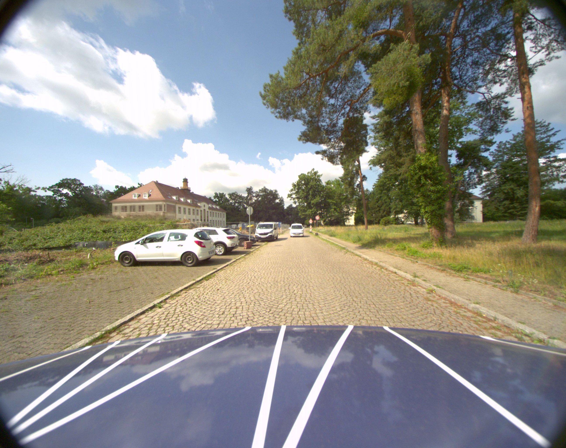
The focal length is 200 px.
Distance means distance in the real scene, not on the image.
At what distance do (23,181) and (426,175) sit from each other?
6976 centimetres

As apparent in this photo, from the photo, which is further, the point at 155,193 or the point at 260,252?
the point at 155,193

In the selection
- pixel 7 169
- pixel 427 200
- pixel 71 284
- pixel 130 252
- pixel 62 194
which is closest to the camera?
pixel 71 284

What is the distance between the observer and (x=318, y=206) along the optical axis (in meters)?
64.6

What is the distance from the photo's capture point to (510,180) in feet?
191

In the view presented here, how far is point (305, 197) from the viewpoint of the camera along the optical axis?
6045 centimetres

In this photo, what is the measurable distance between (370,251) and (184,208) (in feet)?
224

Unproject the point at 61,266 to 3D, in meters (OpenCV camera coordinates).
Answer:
(-8.58, 1.57, 7.67)

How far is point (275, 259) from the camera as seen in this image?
9867 mm

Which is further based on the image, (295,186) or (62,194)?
(62,194)

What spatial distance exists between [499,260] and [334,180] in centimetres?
7140

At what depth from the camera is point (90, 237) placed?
1666 cm

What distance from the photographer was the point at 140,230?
722 inches

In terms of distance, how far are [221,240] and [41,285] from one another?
6274 mm

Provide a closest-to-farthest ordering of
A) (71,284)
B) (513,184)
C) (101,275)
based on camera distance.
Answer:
(71,284), (101,275), (513,184)

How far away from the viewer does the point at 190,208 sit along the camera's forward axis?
71.4 meters

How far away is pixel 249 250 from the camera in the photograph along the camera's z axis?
14.0 meters

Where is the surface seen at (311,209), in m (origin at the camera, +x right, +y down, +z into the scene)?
(8.03, -4.79, 57.76)

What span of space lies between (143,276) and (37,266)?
15.6ft

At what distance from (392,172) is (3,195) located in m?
72.8

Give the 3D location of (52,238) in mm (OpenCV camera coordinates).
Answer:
(-20631, 1079, 17744)

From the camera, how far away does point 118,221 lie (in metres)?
22.0
